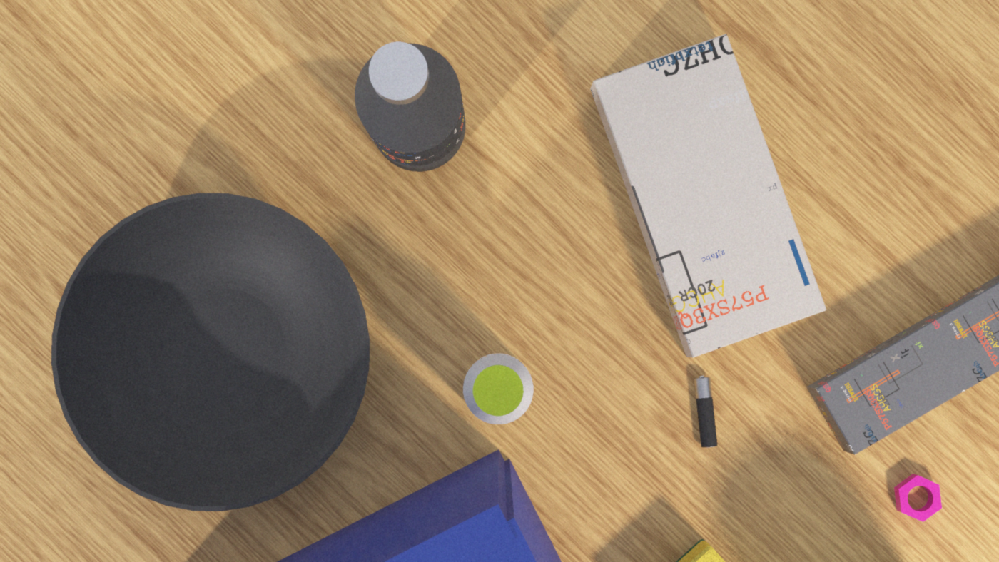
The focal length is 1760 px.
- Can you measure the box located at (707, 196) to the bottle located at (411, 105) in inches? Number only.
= 9.5
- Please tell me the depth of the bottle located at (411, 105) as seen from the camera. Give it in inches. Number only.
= 36.6
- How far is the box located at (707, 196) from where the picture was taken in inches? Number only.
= 43.0
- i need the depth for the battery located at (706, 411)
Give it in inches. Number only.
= 43.9
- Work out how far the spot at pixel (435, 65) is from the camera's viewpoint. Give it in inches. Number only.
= 38.2
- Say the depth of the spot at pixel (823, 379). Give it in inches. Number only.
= 43.7
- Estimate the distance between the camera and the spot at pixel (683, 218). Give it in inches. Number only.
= 42.9
